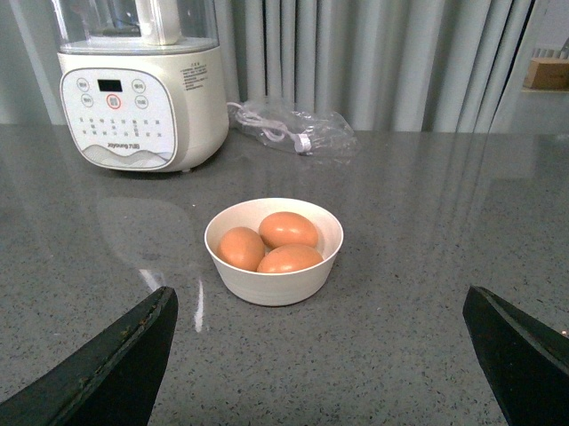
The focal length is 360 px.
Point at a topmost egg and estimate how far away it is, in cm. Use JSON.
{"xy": [286, 229], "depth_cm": 32.7}
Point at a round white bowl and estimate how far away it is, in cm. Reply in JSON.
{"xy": [274, 288], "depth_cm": 27.2}
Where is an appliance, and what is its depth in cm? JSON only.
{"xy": [143, 93], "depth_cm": 43.2}
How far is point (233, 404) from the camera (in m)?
0.221
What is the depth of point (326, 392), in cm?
22.7
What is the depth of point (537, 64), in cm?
69.1
